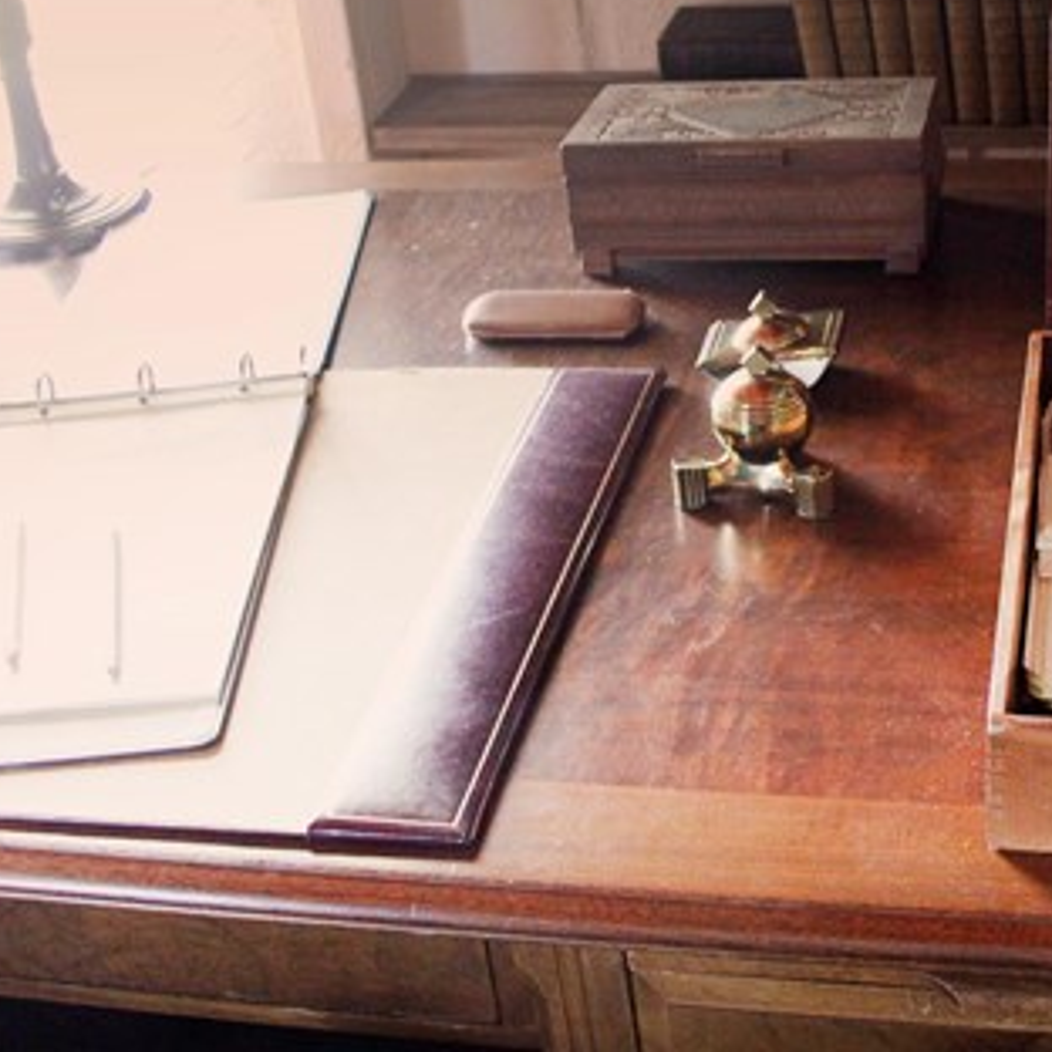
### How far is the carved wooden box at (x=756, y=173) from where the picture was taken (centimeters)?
The carved wooden box at (x=756, y=173) is at a depth of 194.6 centimeters.

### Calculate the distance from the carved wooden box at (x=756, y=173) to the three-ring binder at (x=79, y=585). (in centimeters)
distance from the carved wooden box at (x=756, y=173) to the three-ring binder at (x=79, y=585) is roughly 51.6 centimeters

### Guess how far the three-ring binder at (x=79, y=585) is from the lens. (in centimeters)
In camera coordinates, the three-ring binder at (x=79, y=585) has a depth of 165.4 centimeters.

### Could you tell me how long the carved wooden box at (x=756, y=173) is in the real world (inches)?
The physical length of the carved wooden box at (x=756, y=173) comes to roughly 8.9 inches.

